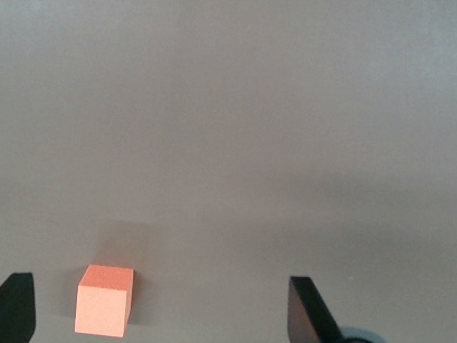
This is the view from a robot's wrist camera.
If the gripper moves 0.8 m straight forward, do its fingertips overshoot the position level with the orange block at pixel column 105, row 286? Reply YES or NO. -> YES
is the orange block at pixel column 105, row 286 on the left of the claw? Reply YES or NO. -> YES
